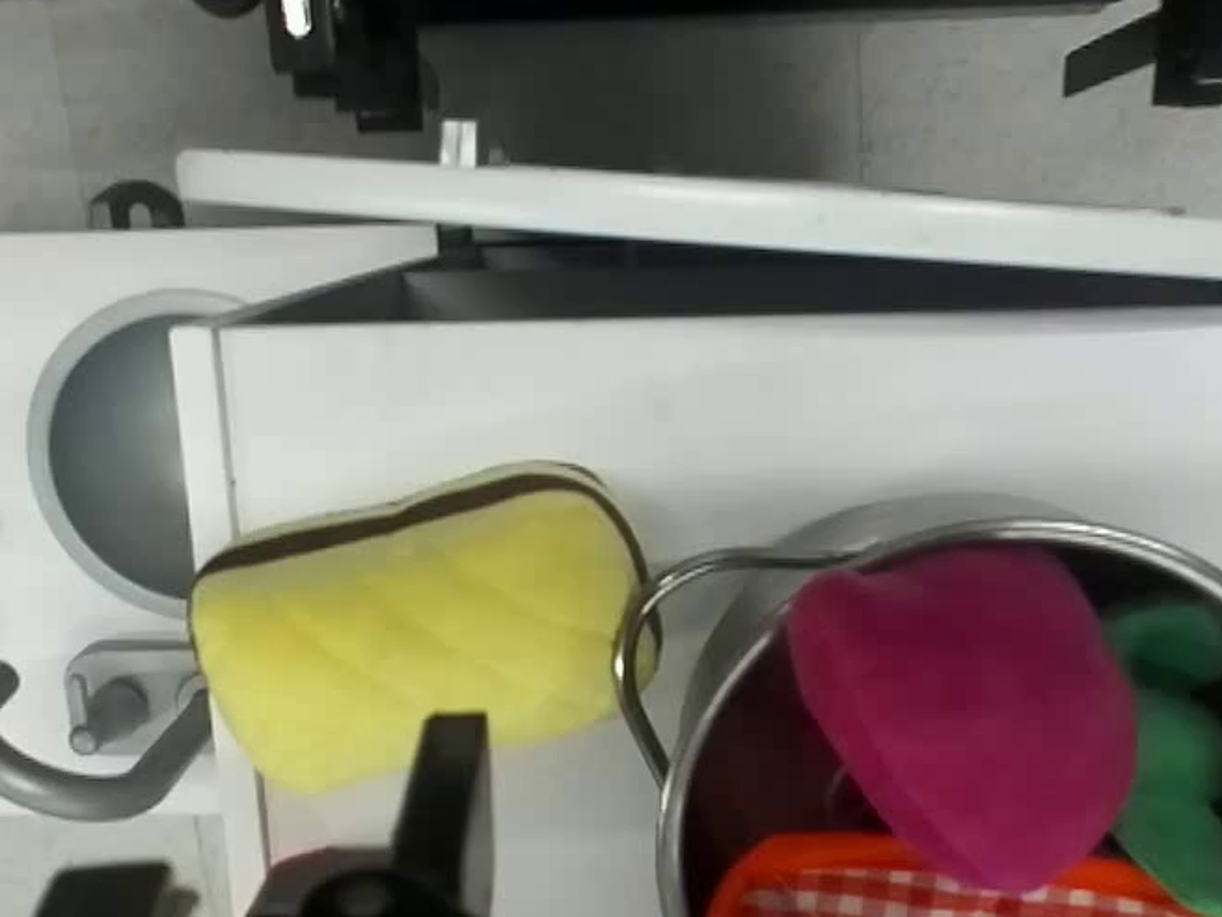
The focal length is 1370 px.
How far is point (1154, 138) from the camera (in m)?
1.01
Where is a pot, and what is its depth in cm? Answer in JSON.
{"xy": [1133, 565], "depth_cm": 24.2}
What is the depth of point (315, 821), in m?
0.31
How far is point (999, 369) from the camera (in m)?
0.28
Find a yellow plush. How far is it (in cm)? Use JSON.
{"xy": [379, 617], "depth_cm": 24.2}
